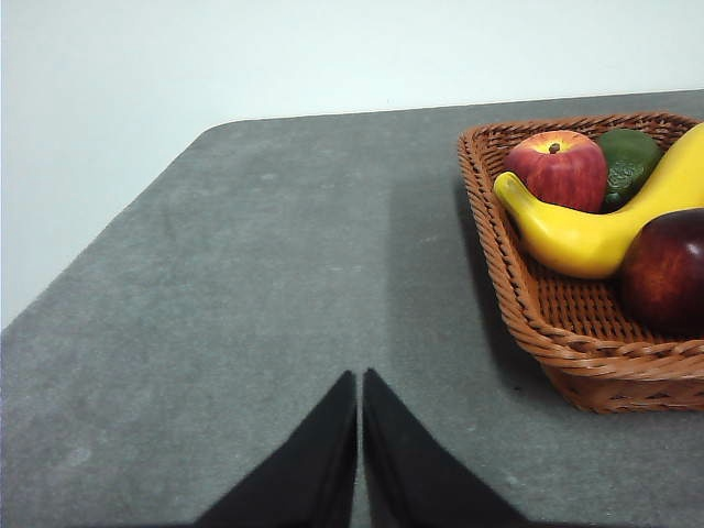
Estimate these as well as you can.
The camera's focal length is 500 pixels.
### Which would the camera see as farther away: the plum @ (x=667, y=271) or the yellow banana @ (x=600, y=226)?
the yellow banana

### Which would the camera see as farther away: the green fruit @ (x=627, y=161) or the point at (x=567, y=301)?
the green fruit @ (x=627, y=161)

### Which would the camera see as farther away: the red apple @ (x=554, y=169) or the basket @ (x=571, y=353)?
the red apple

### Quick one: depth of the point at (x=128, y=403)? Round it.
Close to 11in.

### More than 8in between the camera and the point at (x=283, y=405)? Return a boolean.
true

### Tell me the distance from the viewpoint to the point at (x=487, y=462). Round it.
The depth is 9in.

